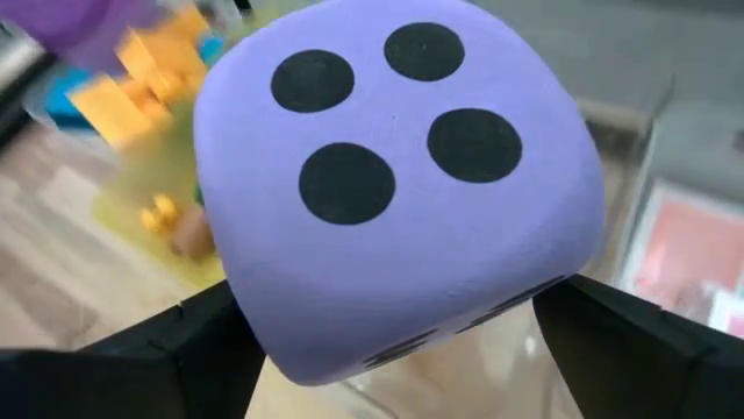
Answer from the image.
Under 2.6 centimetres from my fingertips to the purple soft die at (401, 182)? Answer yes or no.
no

